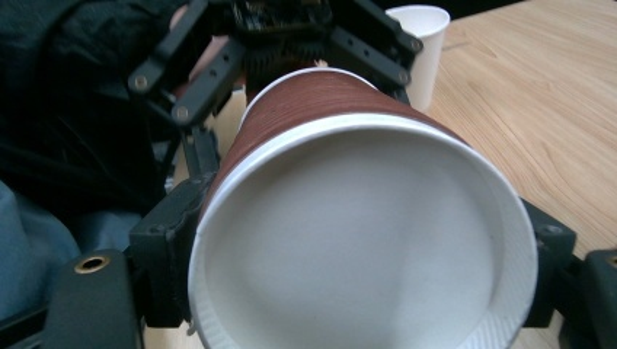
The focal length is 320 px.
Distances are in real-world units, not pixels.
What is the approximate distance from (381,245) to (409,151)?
0.069 ft

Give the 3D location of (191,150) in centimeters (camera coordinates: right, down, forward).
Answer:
(-5.2, -1.1, 14.2)

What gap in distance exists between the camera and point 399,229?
67 millimetres

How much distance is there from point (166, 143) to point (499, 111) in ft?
1.24

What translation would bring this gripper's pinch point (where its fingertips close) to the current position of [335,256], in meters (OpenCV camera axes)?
(-0.003, 0.011, -0.044)

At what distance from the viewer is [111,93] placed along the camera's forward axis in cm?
29.8

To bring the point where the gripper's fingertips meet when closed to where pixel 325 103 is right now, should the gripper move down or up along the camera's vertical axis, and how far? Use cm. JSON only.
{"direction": "up", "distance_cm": 2.1}

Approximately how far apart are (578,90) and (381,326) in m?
0.37

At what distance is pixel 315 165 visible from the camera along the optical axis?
62 millimetres

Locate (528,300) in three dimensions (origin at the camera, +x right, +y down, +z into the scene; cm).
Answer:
(4.7, 2.7, 6.6)

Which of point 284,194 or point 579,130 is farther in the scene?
point 579,130

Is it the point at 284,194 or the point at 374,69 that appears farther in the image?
the point at 374,69

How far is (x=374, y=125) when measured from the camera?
5.6cm

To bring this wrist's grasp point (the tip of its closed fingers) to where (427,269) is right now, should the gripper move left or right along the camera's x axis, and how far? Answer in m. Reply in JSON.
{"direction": "right", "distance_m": 0.018}

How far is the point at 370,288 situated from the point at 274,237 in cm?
2.5

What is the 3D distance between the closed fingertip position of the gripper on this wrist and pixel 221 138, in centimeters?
29.0

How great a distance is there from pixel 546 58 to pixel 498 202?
0.41 m

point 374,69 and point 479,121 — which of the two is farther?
point 479,121

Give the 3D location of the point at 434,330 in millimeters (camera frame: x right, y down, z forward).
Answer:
(30, 37, 74)

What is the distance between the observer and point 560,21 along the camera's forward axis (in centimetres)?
41.3

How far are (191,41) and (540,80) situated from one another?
0.36 m

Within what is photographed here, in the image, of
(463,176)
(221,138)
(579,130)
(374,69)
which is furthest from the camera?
(221,138)

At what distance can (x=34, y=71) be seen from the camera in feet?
0.87

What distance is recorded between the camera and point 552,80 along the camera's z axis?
1.093 feet

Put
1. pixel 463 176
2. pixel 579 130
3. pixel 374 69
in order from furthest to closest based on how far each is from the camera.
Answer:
pixel 579 130 > pixel 374 69 > pixel 463 176

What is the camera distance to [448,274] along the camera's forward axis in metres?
0.07

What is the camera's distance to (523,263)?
0.07 metres
